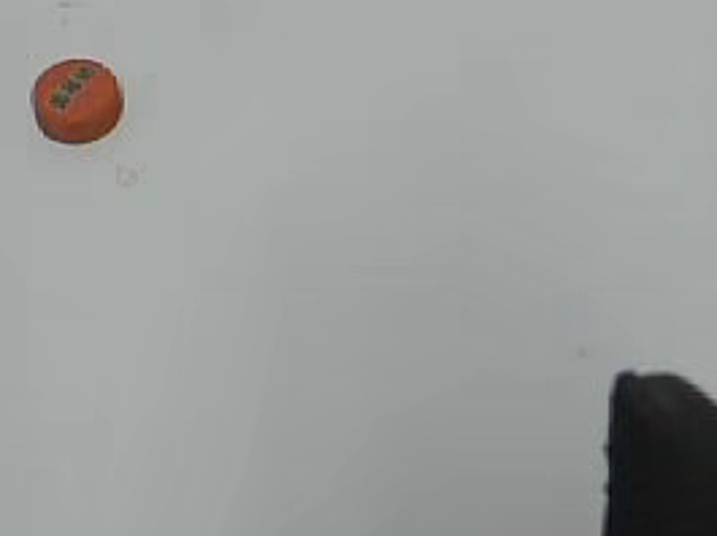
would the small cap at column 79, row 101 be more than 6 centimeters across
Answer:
no
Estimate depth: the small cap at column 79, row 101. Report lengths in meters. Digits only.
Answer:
0.427
